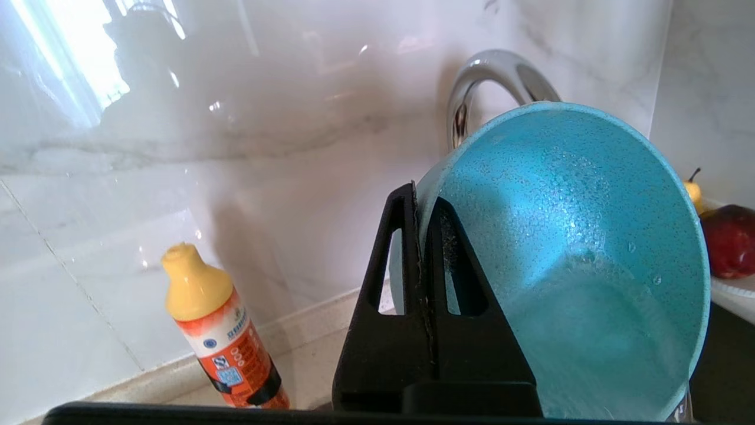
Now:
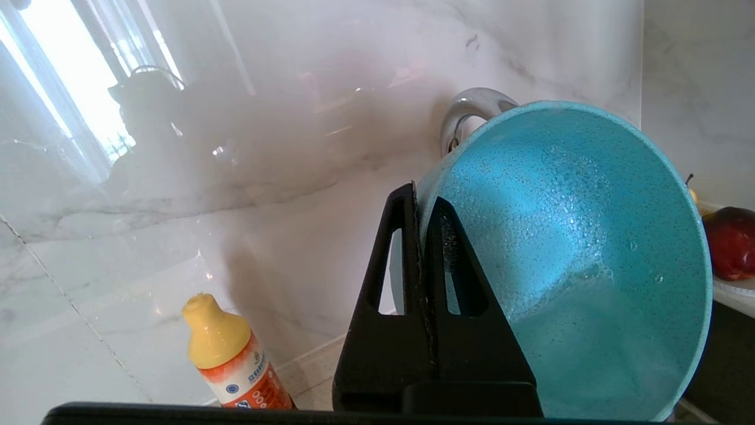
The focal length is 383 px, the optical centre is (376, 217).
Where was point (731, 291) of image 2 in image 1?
[723, 289]
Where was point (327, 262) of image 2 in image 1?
[317, 224]
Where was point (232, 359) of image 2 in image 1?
[212, 313]
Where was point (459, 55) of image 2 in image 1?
[476, 17]
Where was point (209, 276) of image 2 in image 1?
[196, 231]
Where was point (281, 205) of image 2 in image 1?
[274, 160]
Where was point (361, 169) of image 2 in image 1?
[361, 130]
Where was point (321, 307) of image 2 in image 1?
[308, 269]
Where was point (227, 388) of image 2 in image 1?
[205, 343]
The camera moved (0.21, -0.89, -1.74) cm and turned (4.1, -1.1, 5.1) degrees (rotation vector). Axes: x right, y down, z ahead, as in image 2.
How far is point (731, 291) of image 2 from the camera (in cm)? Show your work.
In image 1: (723, 289)
Lens distortion: too large to triangulate
Depth ≈ 45.7 cm
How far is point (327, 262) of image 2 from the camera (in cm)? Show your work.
In image 1: (317, 224)
Lens distortion: small
With the camera's turn undone = (317, 224) rotated by (-4.1, 1.1, -5.1) degrees = (326, 256)
Disparity in y = 256 - 262 = -6 px, too small to triangulate
Depth ≈ 48.9 cm
